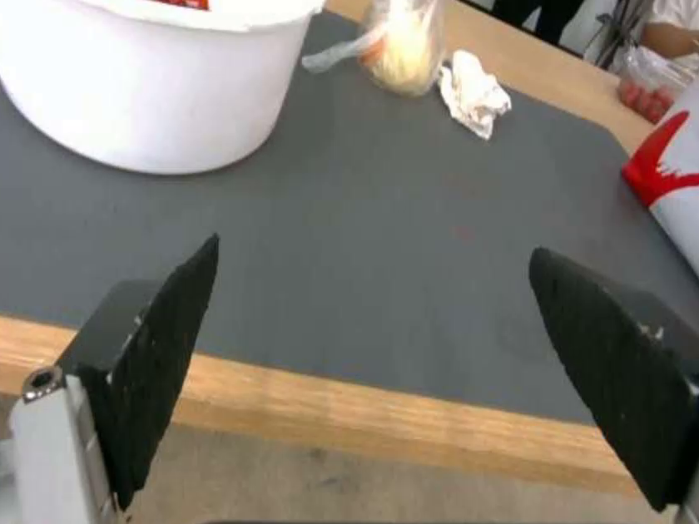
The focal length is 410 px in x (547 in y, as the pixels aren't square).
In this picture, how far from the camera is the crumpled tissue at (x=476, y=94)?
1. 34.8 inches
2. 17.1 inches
2. 17.1 inches
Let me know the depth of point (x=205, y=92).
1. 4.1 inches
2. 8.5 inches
2. 8.5 inches
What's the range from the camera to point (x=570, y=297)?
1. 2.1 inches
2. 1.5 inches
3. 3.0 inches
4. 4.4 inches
4. 4.4 inches
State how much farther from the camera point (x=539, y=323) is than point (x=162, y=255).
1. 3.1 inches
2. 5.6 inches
1. 3.1 inches
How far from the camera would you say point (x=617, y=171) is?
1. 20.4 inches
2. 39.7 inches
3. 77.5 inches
1. 20.4 inches
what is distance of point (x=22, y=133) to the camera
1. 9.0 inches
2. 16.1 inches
1. 9.0 inches
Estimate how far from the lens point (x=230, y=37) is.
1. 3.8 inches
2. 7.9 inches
2. 7.9 inches
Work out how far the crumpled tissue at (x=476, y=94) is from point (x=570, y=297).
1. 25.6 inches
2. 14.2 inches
2. 14.2 inches
